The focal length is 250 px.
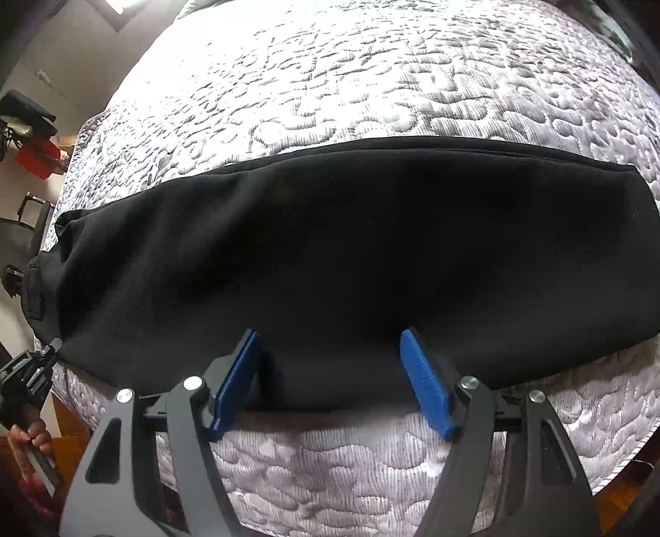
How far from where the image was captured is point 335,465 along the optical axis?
10.5 cm

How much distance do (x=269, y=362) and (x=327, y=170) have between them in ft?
0.328

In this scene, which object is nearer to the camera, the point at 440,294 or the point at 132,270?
the point at 440,294

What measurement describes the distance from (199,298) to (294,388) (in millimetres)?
75

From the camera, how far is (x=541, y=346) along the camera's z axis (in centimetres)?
8.7

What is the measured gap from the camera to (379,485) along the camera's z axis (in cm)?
9.6

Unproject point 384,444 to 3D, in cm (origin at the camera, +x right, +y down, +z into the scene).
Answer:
(2.6, 8.6, 10.3)

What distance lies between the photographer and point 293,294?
0.120 metres

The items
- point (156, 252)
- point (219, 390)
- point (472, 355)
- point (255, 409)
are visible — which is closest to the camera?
point (219, 390)

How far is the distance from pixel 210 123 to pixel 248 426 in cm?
24.7

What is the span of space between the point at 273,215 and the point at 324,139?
65mm

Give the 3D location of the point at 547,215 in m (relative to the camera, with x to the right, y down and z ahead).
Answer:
(0.112, -0.030, 0.094)

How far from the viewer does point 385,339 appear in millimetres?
110

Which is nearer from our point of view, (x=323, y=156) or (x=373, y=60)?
(x=323, y=156)

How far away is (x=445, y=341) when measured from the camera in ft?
0.337

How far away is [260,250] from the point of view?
0.416ft

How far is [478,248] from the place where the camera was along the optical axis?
0.339ft

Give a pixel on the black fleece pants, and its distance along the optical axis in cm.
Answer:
(351, 256), 11.6 cm

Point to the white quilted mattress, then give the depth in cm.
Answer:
(371,83), 14.8 cm
